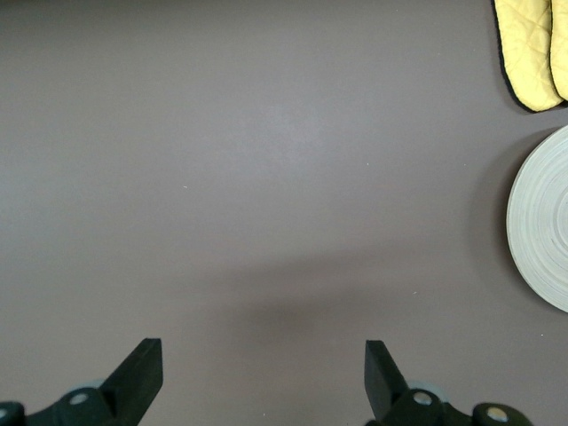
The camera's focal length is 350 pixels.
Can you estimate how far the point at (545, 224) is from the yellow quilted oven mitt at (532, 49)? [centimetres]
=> 25.1
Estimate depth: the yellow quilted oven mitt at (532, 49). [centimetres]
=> 48.0
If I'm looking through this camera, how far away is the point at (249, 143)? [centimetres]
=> 52.1
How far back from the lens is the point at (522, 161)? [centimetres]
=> 51.4
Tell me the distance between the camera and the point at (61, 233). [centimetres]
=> 54.1
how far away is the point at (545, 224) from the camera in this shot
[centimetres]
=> 50.1
